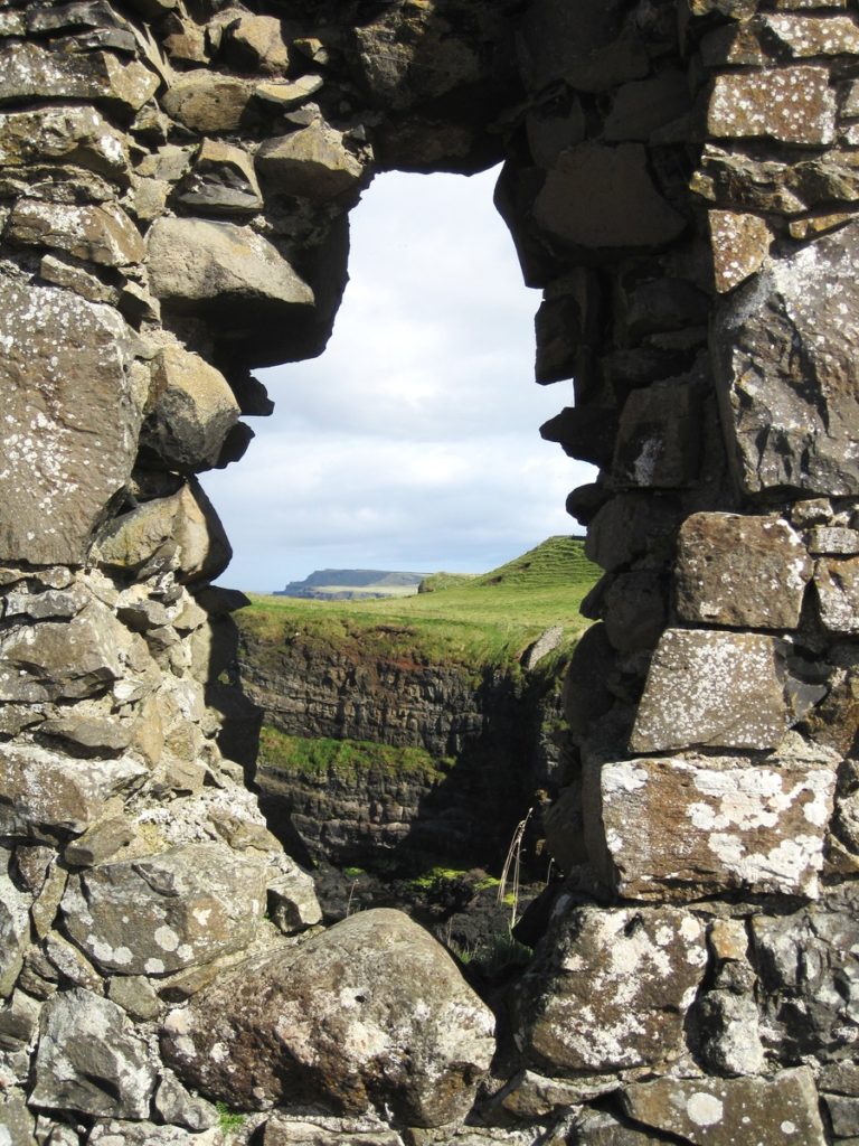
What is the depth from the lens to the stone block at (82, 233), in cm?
304.7
